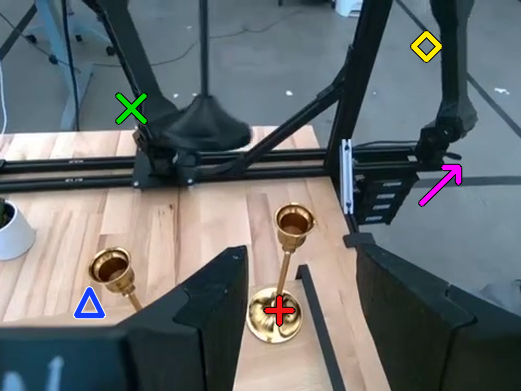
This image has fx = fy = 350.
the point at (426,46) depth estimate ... 3.19 m
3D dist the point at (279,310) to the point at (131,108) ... 2.20 m
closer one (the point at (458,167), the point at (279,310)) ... the point at (279,310)
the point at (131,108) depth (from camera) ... 2.32 m
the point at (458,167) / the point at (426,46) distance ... 1.67 m
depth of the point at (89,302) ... 0.57 m
